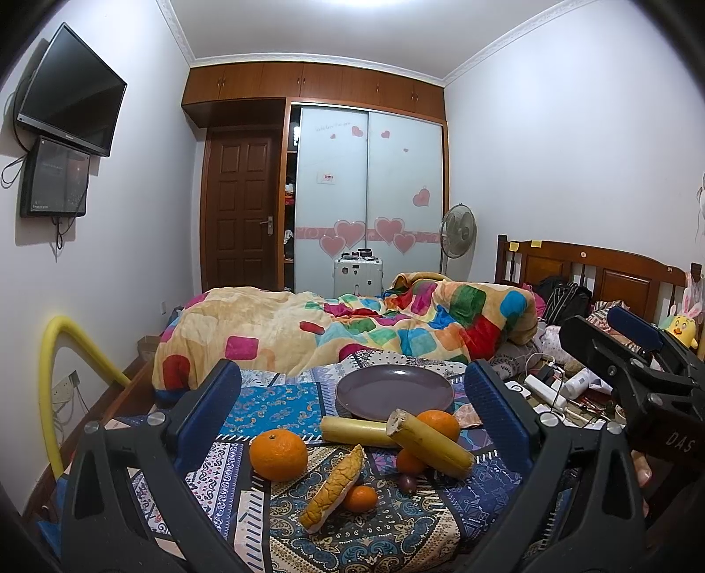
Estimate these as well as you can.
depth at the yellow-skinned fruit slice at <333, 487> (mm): 187
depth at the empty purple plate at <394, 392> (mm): 435
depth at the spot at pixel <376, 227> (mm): 2297
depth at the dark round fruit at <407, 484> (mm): 221
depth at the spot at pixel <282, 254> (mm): 2147
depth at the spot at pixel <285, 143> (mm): 1981
